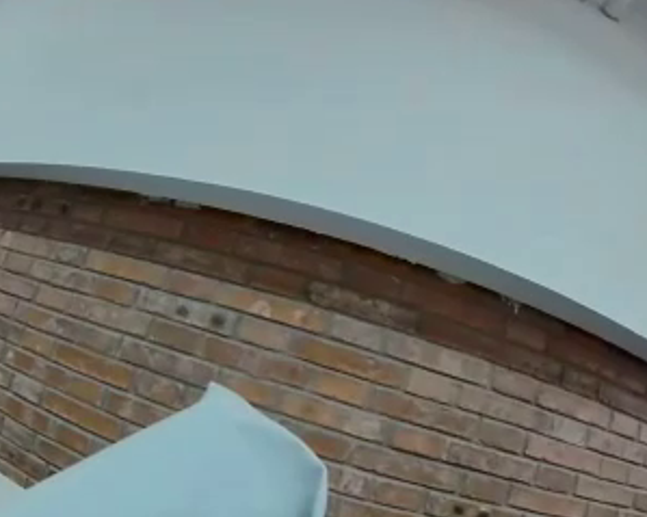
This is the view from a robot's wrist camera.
How far away from the viewer does pixel [373, 342] sit?
632mm
Quick one: depth of pixel [399, 191]?
604mm
If I'm looking through this camera, how far away is pixel [358, 399]?
588mm
